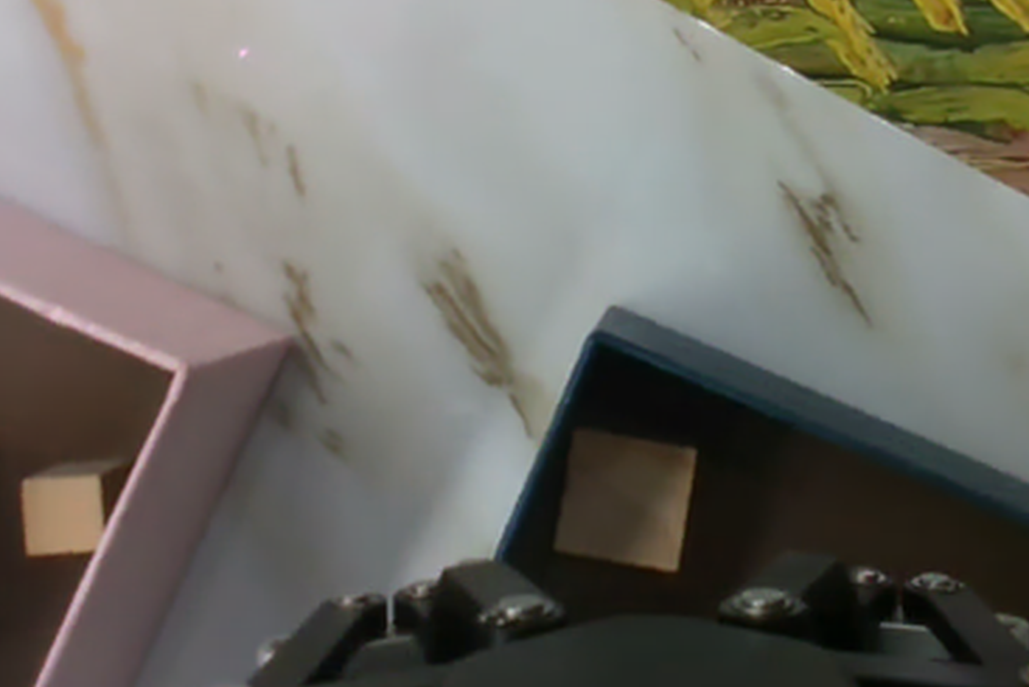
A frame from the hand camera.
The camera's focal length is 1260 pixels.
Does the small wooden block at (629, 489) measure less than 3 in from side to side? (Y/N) Y.
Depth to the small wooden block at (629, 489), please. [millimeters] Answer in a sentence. The small wooden block at (629, 489) sits 305 mm from the camera.
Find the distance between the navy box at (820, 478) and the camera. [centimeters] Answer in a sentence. The navy box at (820, 478) lies at roughly 33.4 cm from the camera.
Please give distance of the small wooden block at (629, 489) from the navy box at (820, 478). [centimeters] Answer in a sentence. The vector from the small wooden block at (629, 489) to the navy box at (820, 478) has a length of 5.8 cm.
